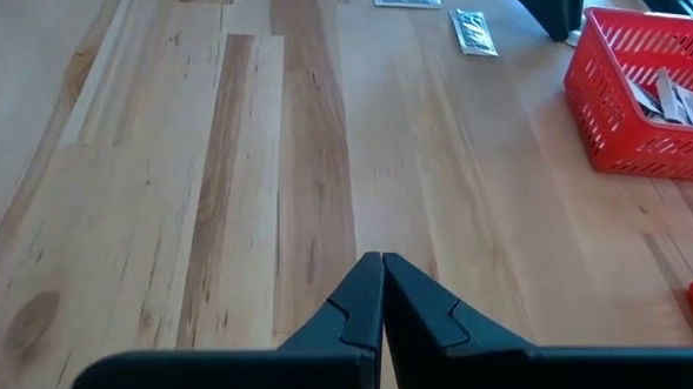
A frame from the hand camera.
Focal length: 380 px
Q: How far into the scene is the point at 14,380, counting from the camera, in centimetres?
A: I'd say 16.2 cm.
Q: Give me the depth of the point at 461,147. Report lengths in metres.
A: Approximately 0.259 m.
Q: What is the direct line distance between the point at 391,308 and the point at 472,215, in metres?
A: Best guess: 0.158 m.
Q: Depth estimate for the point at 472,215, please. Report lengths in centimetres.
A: Depth: 23.0 cm.
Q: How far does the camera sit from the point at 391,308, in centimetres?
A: Looks like 8.6 cm.
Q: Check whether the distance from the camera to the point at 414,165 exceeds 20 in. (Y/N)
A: N
